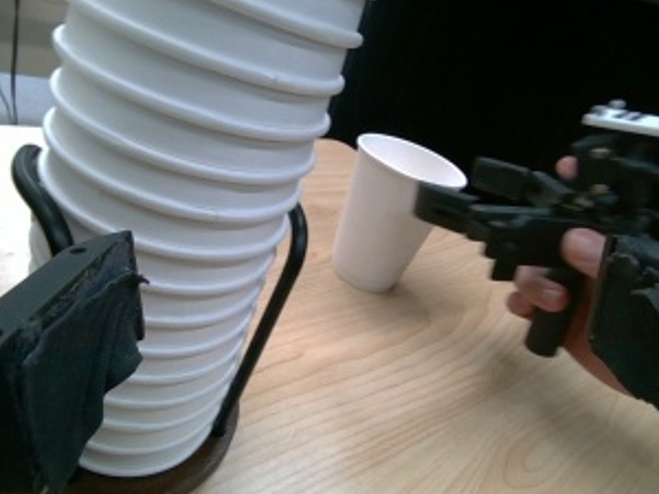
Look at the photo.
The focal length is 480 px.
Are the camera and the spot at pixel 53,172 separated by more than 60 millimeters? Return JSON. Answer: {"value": true}
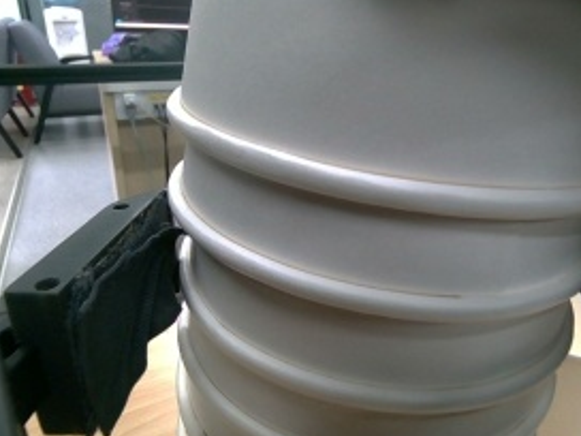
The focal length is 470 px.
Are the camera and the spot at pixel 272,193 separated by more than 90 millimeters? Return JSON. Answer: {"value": false}
